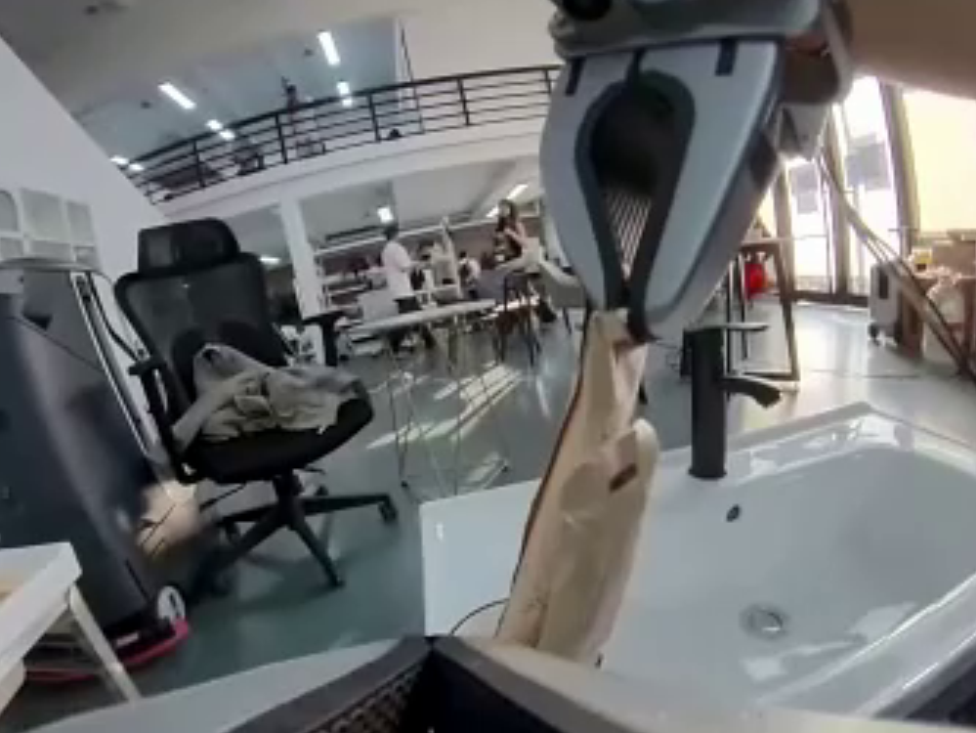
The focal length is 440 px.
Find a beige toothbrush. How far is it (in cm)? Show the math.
Pixel: (584, 511)
Edge pixels: (546, 473), (645, 501)
Size in the image = sqrt((645 - 546)**2 + (501 - 473)**2) = 103 px
Physical size ~ 3.3 cm
Depth = focal length * physical size / size in the image = 440 * 3.3 / 103 = 14.1 cm
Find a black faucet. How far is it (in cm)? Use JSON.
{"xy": [710, 382], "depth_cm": 45.9}
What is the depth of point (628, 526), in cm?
13.2
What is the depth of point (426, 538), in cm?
48.1
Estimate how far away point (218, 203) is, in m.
5.398
